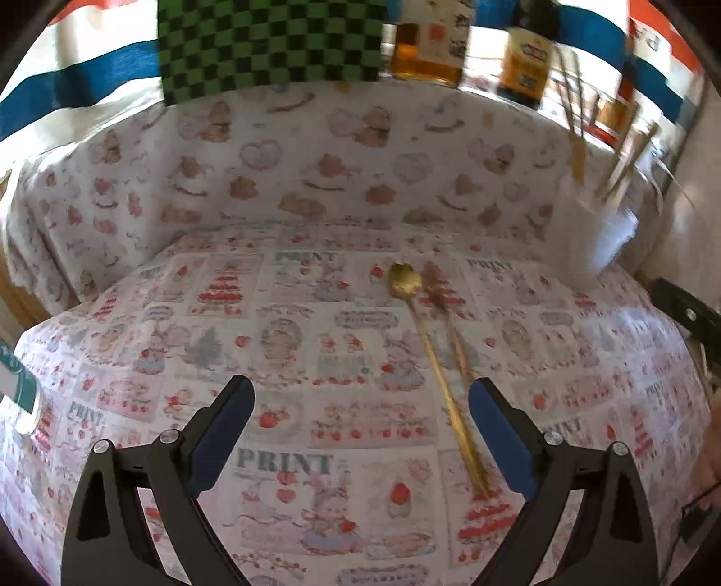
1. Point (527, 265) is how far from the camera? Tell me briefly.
The scene depth at point (527, 265) is 10.0 in.
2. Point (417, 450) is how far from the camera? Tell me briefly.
The scene depth at point (417, 450) is 5.3 in.
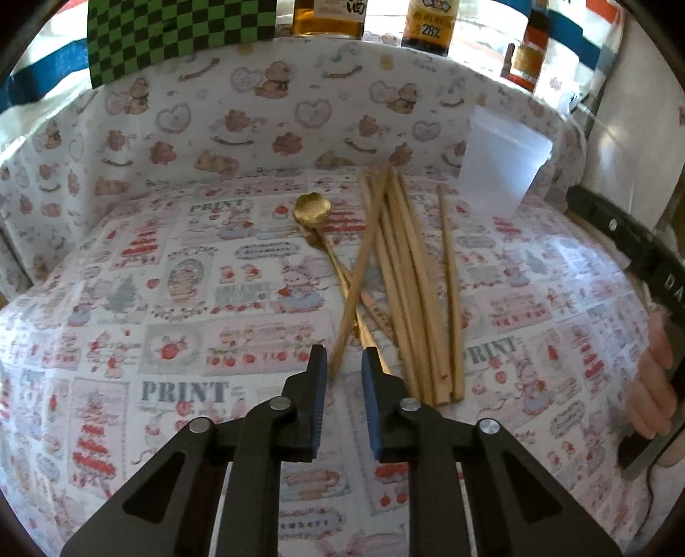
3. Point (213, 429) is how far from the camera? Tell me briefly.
The scene depth at point (213, 429) is 2.5 in.
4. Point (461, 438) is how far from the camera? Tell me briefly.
The scene depth at point (461, 438) is 2.4 in.
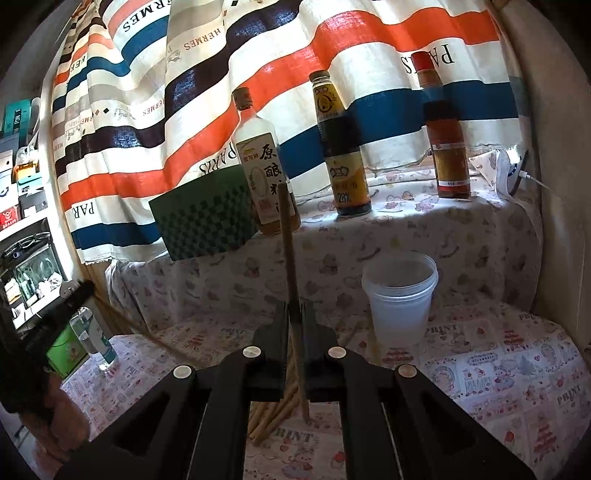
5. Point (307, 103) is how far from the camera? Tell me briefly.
The scene depth at point (307, 103) is 12.4 in.
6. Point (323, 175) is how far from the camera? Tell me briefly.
The scene depth at point (323, 175) is 14.7 in.
